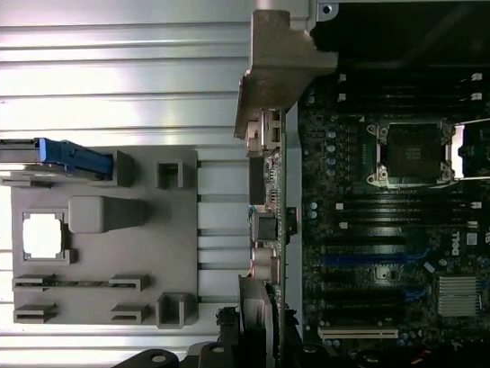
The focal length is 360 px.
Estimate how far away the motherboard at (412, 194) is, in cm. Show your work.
Physical size ≈ 30.4 cm
Edge pixels: (411, 71), (414, 346)
Apparent size = √((414 − 411)² + (346 − 71)²) = 275 px
Depth = focal length × physical size ÷ apparent size = 360 × 30.4 ÷ 275 = 39.8 cm
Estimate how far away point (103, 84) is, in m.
0.410
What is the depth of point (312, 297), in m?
0.397
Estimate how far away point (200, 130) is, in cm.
40.9
